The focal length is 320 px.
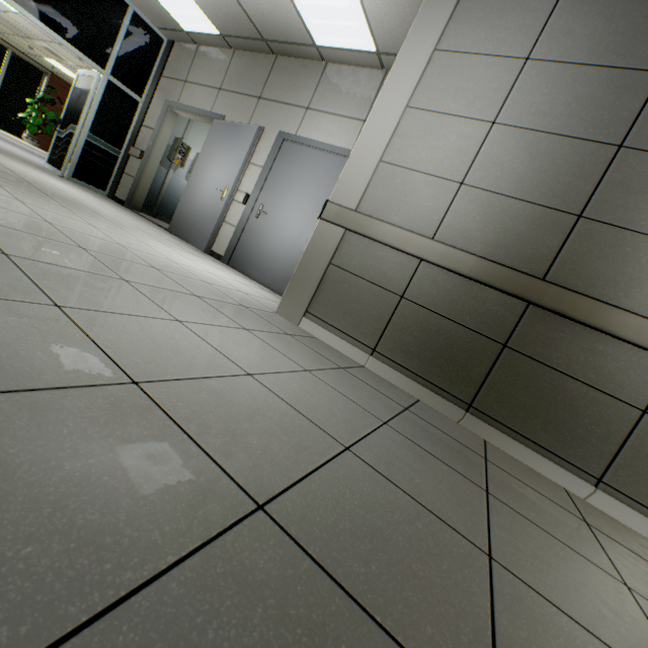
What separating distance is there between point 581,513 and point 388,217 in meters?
2.31

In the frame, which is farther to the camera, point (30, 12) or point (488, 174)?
point (30, 12)

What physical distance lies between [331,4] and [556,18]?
2520 mm

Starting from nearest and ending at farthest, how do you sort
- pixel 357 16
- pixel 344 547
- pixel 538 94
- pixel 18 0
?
pixel 344 547 → pixel 538 94 → pixel 357 16 → pixel 18 0

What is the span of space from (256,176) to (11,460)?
5.21 meters

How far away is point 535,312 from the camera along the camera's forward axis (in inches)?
87.2

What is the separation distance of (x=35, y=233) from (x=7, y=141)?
1060 centimetres

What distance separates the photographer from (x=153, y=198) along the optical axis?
7383mm

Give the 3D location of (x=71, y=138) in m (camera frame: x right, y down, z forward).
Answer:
(-4.71, -3.46, 6.04)

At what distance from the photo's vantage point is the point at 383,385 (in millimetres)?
2354

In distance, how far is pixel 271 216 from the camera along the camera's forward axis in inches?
190

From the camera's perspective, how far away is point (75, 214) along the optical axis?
3.01m

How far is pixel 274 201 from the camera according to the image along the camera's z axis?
4.83m

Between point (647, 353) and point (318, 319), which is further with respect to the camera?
point (318, 319)

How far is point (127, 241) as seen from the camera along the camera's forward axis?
116 inches

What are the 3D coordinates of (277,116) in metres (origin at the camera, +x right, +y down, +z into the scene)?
(-0.71, -3.19, 4.99)

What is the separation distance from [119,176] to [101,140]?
2.17ft

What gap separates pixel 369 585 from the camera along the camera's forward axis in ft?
2.07

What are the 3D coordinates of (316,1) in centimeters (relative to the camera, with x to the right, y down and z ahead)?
(-9, -371, 373)

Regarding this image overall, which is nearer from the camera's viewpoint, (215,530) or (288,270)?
(215,530)

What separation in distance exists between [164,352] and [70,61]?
15.8 m

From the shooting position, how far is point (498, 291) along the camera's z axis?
2285 millimetres

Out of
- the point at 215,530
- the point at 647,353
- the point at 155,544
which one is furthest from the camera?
the point at 647,353
